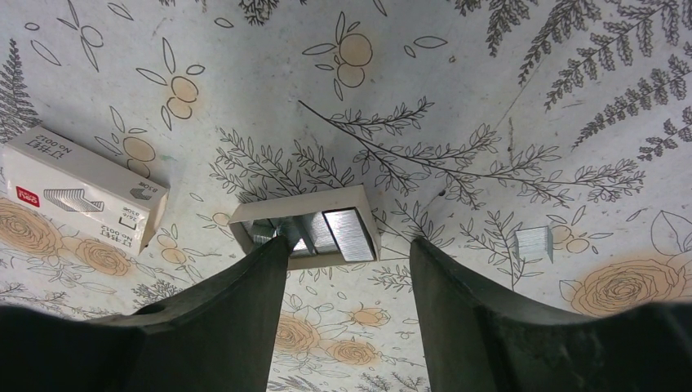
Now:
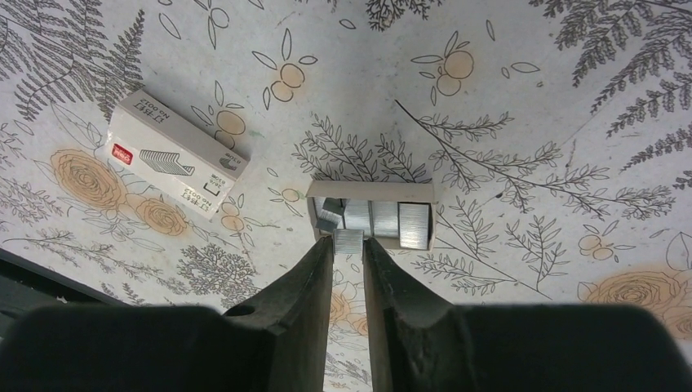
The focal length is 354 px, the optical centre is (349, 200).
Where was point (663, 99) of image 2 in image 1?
[598, 56]
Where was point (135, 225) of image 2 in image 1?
[80, 269]
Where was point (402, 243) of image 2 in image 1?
[346, 257]
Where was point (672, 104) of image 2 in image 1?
[612, 61]
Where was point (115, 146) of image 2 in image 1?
[18, 189]
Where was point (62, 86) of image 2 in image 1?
out of view
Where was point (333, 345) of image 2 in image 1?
[314, 375]
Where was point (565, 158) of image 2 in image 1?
[505, 140]
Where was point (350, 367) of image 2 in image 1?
out of view
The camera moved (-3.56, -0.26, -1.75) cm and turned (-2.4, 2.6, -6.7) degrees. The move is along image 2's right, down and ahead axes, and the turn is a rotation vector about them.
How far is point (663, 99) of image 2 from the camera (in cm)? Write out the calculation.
Same point in image 1: (598, 56)
Lens distortion: small
Without the rotation = (598, 56) rotated by (2.4, -2.6, 6.7) degrees = (594, 72)
Disparity in x = 594 - 663 = -69 px
Pixels from centre = 594 - 349 = 245 px
Depth = (focal length * move right - pixels from centre * move ahead) / disparity = (354 * (-3.56) - 245 * (-1.75)) / (-69) = (-1260.24 - (-428.75)) / (-69) = -831.49 / (-69) = 12.1 cm
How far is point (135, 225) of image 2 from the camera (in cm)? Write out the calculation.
Same point in image 1: (80, 269)
Lens distortion: small
Without the rotation = (80, 269) rotated by (2.4, -2.6, 6.7) degrees = (50, 222)
Disparity in x = 50 - 135 = -85 px
Pixels from centre = 50 - 349 = -299 px
Depth = (focal length * move right - pixels from centre * move ahead) / disparity = (354 * (-3.56) - (-299) * (-1.75)) / (-85) = (-1260.24 - 523.25) / (-85) = -1783.49 / (-85) = 21.0 cm
